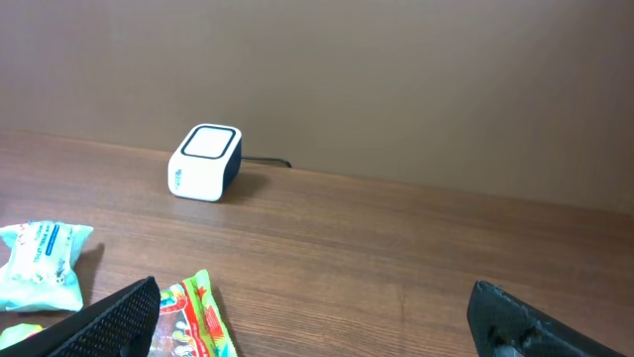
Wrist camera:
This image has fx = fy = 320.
Operator: Distance between the spot at (248, 98) and the spot at (52, 111) please
[cm] Leave out the unit.
Robot: 43.7
Operator: What's the range from the camera to the spot at (301, 40) in cm? Leave out the unit.
Robot: 53.7
Operator: The spot at (150, 263) and the spot at (142, 56): which is further from the camera?
Robot: spot at (142, 56)
Operator: How distant is the spot at (142, 56) from the spot at (150, 263) in cm? Leave out the unit.
Robot: 41.4
Operator: How far off is the spot at (52, 111) from whoever took this picture in cm? Leave out the unit.
Robot: 67.3
Operator: I want to know how far the spot at (411, 209) is from the spot at (301, 40). [cm] Leave out the unit.
Robot: 33.7
Operator: I want to know how far the spot at (411, 209) is from the camera. [cm] Leave out the unit.
Robot: 53.1
